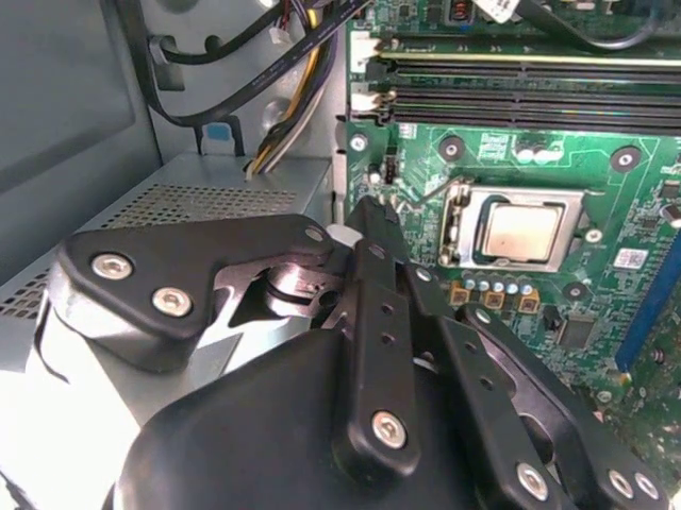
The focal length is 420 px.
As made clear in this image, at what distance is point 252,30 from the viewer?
0.622ft

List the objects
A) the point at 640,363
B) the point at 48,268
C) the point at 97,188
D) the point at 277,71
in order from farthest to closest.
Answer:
the point at 640,363 → the point at 97,188 → the point at 277,71 → the point at 48,268

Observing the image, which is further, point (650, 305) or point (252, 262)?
point (650, 305)

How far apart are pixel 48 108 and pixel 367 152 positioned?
0.135m

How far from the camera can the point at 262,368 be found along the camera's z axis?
0.073 metres

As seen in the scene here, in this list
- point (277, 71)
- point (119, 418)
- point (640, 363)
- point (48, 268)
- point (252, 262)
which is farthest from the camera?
point (640, 363)

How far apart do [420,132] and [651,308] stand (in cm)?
15.2

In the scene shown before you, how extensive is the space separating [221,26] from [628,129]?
185 mm

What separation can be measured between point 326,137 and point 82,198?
11.8 cm

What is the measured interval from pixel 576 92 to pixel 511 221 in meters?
0.062

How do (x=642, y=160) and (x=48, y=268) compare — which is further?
(x=642, y=160)

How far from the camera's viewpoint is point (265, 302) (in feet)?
0.366

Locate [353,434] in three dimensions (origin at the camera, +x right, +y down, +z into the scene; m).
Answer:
(0.002, 0.026, 0.061)

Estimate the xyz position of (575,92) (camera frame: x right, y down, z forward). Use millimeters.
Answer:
(97, -66, 172)

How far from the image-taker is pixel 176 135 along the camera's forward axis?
231 mm

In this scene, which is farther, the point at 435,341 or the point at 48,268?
the point at 48,268

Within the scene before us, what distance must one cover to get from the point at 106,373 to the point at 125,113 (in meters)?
0.184

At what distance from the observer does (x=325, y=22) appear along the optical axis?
0.165 m

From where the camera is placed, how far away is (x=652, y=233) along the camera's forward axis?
202mm

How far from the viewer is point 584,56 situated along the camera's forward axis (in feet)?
0.451

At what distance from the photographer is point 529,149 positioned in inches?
7.44

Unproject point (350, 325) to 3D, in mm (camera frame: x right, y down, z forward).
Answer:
(2, 15, 88)

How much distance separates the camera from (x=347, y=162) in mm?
211
